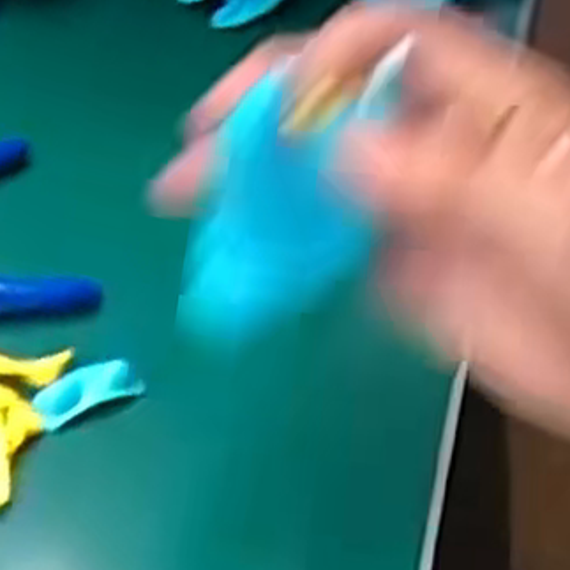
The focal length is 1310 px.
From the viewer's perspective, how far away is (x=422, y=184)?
0.30 m

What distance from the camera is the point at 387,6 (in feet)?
1.06

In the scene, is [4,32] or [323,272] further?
[4,32]

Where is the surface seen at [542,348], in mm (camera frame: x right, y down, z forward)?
(62, 15, 320)

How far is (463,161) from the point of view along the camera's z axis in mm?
307

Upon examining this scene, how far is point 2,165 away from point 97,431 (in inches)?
4.69

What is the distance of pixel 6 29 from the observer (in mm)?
525

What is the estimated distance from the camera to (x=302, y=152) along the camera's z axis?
298 millimetres

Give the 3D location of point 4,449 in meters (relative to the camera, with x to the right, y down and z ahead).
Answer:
(-0.080, 0.047, 0.375)

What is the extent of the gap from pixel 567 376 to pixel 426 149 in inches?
2.64

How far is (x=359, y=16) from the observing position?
1.022 feet

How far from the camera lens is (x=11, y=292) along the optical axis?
0.42 m

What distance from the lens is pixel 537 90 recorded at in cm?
33.1

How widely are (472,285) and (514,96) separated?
49mm

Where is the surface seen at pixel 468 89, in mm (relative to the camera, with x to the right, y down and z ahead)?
(45, -48, 321)

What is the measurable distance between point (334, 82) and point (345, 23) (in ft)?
0.06

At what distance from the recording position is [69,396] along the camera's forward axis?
0.40 meters

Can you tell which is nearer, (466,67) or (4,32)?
(466,67)

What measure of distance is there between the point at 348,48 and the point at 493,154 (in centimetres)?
4.3

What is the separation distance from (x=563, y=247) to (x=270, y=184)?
7.1cm
